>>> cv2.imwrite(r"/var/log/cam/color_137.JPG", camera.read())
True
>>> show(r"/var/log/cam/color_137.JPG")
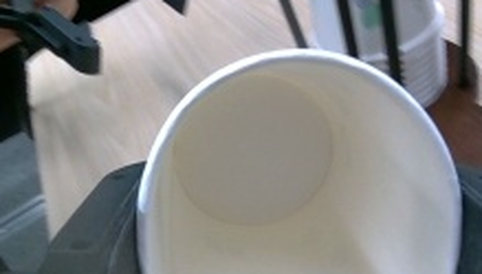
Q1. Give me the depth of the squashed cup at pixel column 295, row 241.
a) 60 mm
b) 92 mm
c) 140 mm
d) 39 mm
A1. c)

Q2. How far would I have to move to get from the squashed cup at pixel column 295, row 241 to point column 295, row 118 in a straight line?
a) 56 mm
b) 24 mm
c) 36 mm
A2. c)

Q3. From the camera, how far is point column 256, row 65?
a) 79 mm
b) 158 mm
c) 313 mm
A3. a)

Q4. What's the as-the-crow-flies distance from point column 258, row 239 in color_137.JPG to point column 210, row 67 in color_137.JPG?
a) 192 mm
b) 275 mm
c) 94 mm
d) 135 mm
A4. b)

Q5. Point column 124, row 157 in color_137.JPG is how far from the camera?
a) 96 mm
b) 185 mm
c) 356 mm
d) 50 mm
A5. c)

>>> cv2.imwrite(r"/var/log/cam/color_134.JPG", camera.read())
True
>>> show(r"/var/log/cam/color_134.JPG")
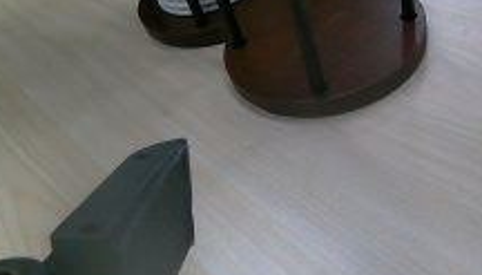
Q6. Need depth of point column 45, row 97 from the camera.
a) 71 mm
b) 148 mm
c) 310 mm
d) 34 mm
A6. c)

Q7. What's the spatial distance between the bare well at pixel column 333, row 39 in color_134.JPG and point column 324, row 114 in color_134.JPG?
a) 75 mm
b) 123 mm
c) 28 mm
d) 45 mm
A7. d)

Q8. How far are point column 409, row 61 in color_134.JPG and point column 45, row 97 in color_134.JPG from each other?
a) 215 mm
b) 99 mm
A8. a)

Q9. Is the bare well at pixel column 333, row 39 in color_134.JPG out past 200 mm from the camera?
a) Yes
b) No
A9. a)

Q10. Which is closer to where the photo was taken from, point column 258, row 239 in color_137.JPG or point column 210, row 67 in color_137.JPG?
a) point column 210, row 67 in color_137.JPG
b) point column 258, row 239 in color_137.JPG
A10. b)

